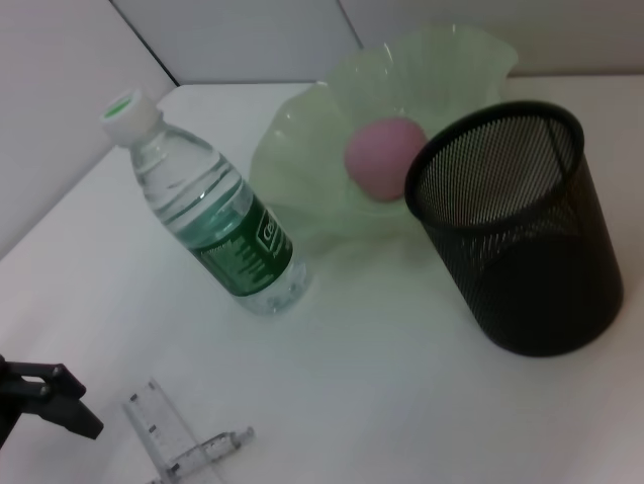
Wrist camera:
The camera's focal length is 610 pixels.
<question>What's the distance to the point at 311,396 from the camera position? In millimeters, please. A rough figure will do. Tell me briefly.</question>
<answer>It's 377 millimeters away.</answer>
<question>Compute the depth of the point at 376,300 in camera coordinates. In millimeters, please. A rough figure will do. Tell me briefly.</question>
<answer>Roughly 405 millimeters.</answer>
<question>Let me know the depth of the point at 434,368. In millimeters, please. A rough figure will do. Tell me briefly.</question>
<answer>347 millimeters, roughly.</answer>
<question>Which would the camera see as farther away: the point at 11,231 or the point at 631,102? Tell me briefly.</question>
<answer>My answer is the point at 11,231.</answer>
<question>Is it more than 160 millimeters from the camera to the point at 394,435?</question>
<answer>Yes.</answer>
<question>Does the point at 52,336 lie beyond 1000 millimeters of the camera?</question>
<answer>No.</answer>
